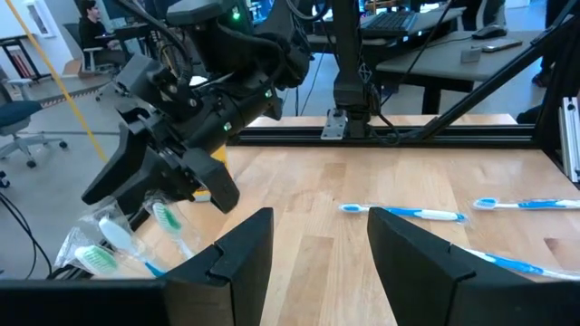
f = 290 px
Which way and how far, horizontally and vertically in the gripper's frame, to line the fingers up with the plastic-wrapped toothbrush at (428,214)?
7.8 inches right / 6.7 inches down

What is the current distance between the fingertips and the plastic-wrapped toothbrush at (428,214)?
15.8 inches

